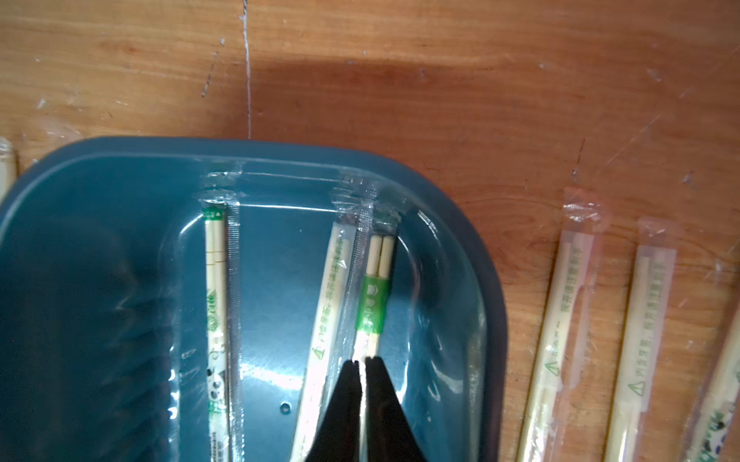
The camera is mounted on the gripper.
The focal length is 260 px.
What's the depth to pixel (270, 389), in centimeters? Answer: Roughly 14.3 cm.
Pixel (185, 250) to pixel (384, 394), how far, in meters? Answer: Roughly 0.126 m.
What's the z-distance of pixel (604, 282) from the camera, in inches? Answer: Roughly 5.1 in.
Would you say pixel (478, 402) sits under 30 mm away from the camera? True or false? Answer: False.
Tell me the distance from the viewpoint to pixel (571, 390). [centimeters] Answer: Roughly 13.4 cm.
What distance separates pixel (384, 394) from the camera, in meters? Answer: Roughly 0.075 m.
